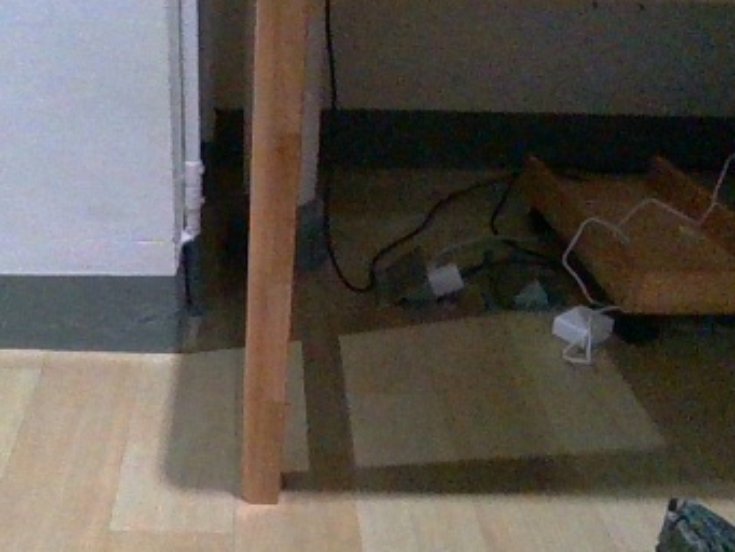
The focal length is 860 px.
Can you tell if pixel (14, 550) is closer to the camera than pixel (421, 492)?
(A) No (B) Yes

B

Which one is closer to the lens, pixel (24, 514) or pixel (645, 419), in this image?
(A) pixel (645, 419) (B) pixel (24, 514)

B

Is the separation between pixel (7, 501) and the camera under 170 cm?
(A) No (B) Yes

B

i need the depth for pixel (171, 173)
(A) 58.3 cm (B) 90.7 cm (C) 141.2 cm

B

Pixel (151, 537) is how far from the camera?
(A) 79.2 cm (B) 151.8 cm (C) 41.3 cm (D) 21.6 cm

A

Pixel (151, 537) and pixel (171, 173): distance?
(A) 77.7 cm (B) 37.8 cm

B

